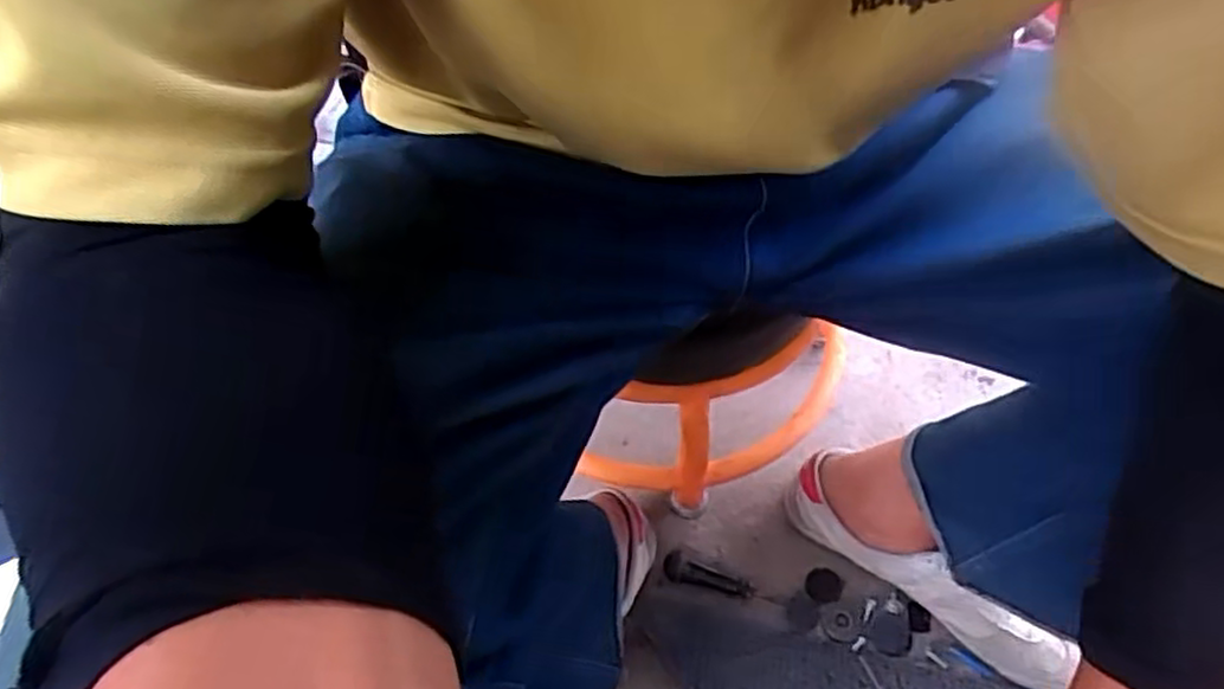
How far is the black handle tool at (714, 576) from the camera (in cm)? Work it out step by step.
Edge pixels: (664, 558), (749, 597)
Actual size across the view ≈ 8.0 cm
Size in pixels = √((749 − 664)² + (597 − 558)²) = 94 px
Focal length ≈ 800 px
Distance = focal length × actual size ÷ size in pixels = 800 × 8.0 ÷ 94 = 68.1 cm
